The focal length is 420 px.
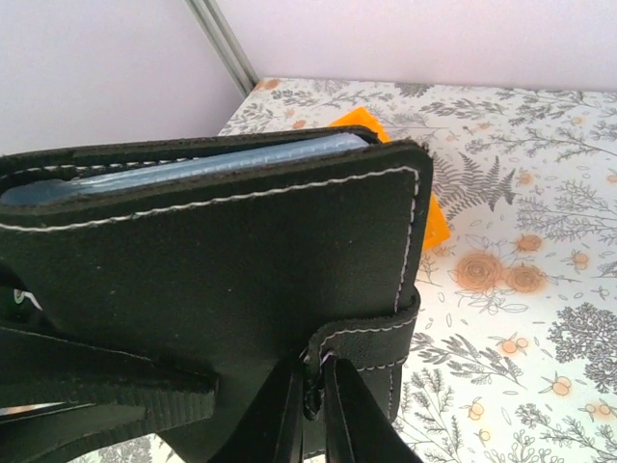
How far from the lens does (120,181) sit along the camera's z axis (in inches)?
2.81

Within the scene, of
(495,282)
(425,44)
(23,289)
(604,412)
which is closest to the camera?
(23,289)

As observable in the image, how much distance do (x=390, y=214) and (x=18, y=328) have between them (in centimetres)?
7.4

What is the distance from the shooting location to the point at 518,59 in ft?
1.609

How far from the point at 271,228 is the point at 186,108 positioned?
69.0 centimetres

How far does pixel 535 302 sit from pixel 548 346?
1.60 inches

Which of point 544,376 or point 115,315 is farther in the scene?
point 544,376

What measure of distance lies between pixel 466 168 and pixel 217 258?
45.8 cm

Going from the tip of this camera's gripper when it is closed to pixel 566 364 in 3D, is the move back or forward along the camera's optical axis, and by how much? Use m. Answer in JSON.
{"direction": "forward", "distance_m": 0.236}

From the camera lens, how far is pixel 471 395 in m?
0.343

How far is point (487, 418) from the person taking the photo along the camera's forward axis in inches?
12.99

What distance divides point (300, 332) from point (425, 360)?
321 mm

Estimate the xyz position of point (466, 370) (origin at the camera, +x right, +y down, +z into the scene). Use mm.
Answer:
(137, 121, 356)

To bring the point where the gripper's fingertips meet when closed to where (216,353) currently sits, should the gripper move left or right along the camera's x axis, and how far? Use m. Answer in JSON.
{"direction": "left", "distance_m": 0.022}

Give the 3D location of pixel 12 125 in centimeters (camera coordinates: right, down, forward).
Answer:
(-36.1, -12.8, 50.2)

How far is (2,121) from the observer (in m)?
0.492

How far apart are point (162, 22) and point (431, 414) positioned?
63.5 centimetres

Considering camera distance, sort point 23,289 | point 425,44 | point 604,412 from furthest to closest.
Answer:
point 425,44 > point 604,412 > point 23,289

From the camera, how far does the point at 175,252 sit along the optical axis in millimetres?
67

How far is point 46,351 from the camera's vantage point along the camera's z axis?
8.0 centimetres

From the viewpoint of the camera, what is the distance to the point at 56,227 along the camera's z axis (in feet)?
0.199

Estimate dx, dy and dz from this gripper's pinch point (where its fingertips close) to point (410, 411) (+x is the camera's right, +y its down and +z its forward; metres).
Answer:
(0.085, 0.121, 0.259)

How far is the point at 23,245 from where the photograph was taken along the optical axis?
0.206ft

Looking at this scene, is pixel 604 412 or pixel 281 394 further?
pixel 604 412

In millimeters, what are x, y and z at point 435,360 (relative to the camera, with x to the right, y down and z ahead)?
(114, 116, 370)

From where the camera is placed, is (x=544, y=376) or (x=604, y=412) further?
(x=544, y=376)

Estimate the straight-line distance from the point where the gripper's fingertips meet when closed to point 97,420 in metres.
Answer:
0.053
